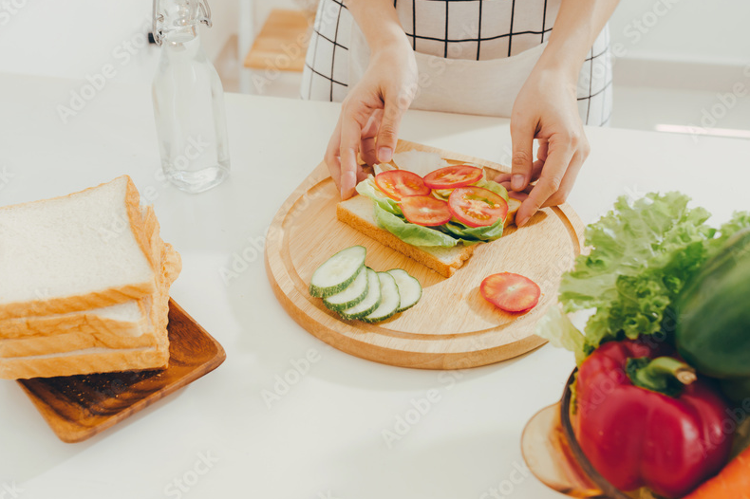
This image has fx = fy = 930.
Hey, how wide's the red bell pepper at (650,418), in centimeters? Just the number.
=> 9.3
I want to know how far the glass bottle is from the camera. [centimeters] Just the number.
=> 83.3
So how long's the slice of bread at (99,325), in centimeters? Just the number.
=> 12.2
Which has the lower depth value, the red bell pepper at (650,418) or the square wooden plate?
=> red bell pepper
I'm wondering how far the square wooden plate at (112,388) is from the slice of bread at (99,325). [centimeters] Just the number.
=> 4.9
